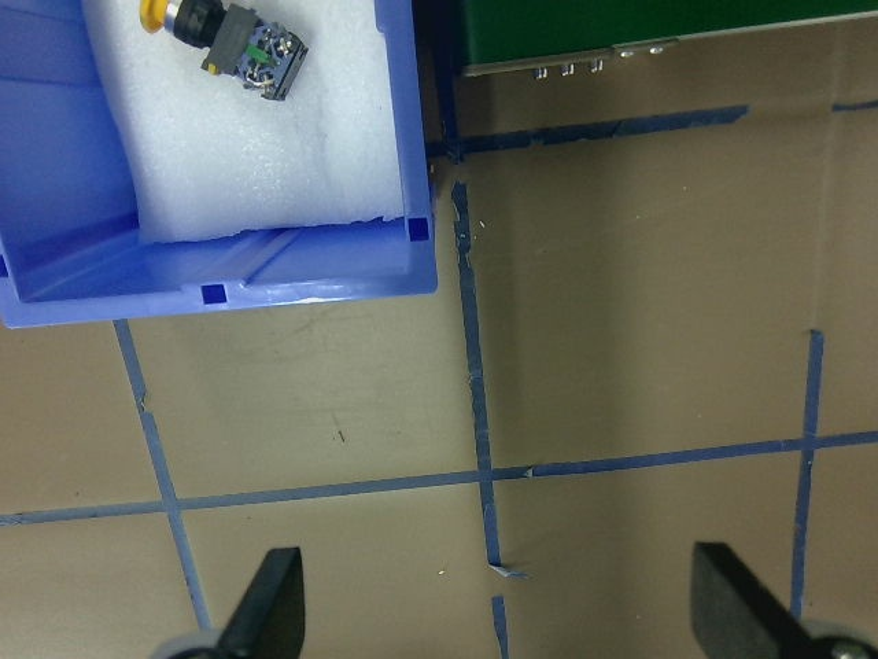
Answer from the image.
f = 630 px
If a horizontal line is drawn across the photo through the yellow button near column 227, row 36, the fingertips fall below it.
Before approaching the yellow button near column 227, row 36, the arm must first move 126 mm to the left and 194 mm up.
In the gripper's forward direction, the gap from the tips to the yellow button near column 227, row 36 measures 195 mm.
